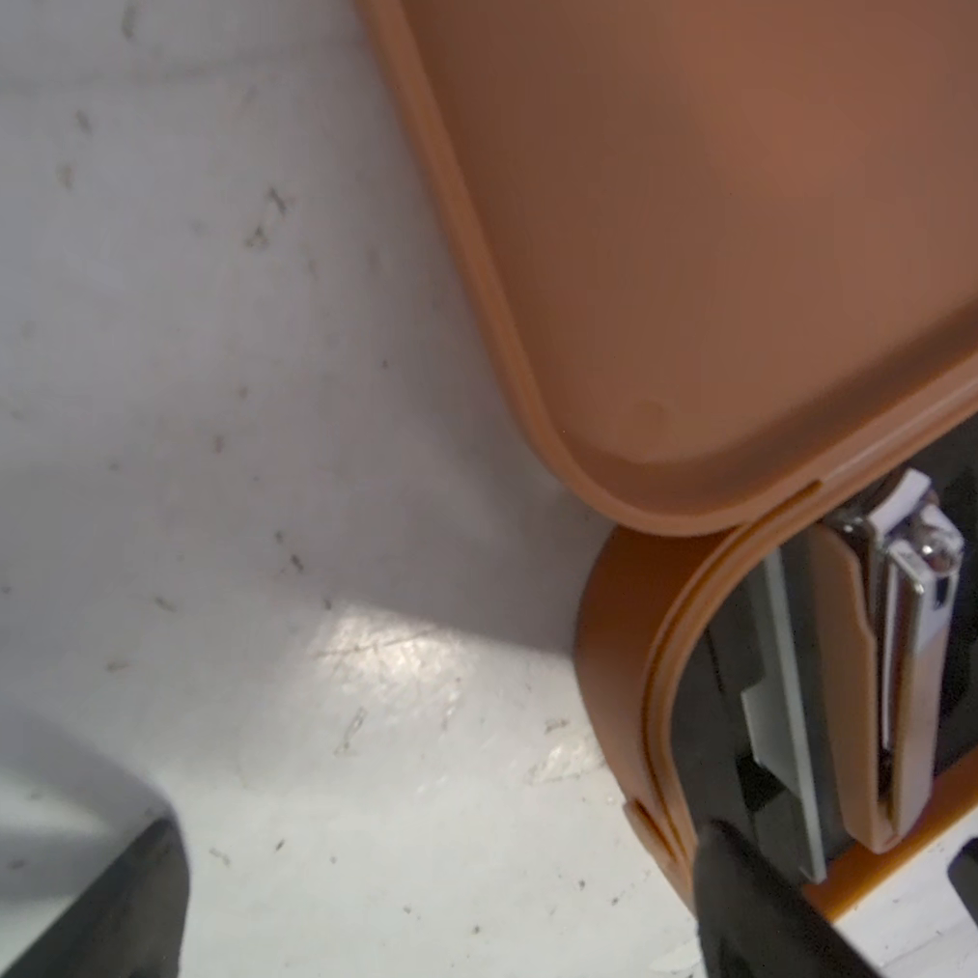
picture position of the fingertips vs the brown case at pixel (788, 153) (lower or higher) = lower
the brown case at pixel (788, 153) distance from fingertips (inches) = 3.9
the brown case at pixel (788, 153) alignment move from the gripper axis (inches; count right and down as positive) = 1.6, -3.4
